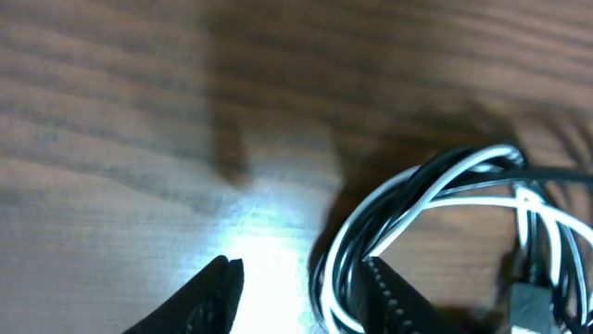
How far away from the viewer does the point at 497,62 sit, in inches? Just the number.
5

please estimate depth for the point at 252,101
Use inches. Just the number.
4

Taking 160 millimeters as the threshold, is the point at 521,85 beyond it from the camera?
no

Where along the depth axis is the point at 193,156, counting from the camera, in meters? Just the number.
0.12

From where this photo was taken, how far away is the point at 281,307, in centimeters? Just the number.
14

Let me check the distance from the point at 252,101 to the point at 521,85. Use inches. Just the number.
4

